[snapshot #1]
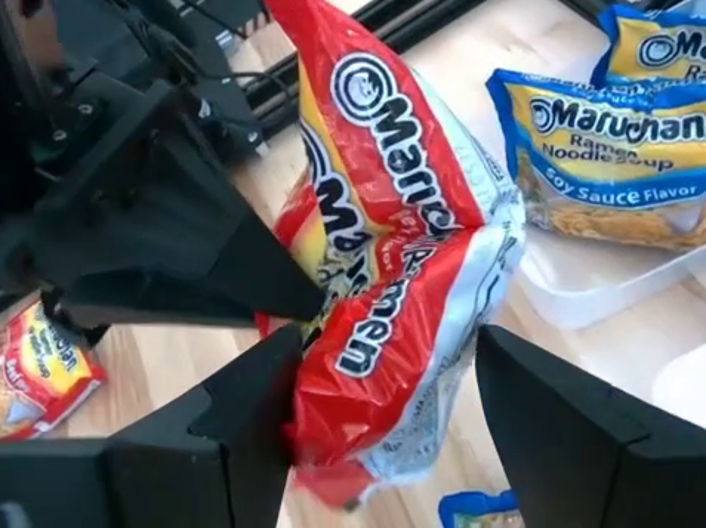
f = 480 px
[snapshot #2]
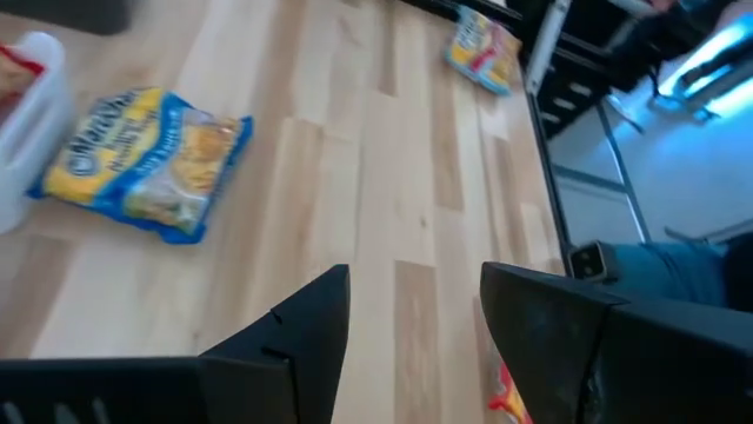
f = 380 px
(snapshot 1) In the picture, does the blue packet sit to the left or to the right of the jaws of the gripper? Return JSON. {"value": "right"}
